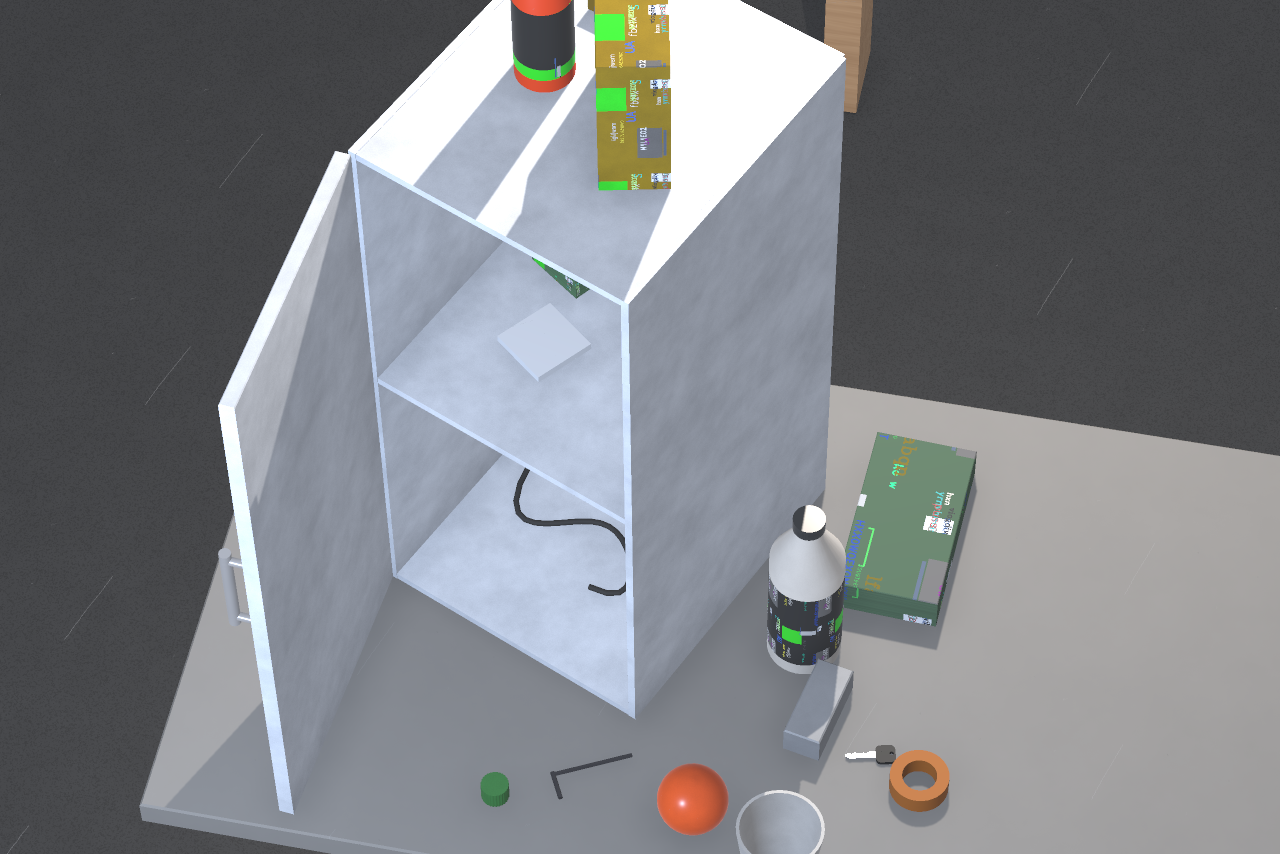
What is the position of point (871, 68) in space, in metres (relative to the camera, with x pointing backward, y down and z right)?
(-5.329, -0.462, 0.299)

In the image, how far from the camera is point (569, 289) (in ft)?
12.197

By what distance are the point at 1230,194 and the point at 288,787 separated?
6.284ft

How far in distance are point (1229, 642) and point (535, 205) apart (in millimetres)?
890

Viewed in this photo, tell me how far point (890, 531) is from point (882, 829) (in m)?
0.306

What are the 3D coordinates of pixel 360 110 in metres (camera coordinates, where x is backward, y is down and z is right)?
(-5.293, -0.405, -0.358)

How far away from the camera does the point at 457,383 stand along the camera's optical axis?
366.4cm

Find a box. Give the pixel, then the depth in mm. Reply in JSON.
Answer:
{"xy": [633, 94], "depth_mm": 3297}

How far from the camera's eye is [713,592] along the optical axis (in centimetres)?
384.5

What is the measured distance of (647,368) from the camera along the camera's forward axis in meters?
3.427

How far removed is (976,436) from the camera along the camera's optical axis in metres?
4.016

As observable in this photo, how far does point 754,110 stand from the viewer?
11.297 ft

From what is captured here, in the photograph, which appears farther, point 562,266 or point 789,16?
point 789,16

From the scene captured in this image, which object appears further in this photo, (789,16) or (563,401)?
(789,16)

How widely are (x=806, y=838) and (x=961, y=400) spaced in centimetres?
140.5

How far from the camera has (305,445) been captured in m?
3.499

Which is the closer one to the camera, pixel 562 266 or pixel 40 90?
pixel 562 266

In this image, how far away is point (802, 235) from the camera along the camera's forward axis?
11.780ft

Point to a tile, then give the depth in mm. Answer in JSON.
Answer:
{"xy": [544, 342], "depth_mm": 3681}
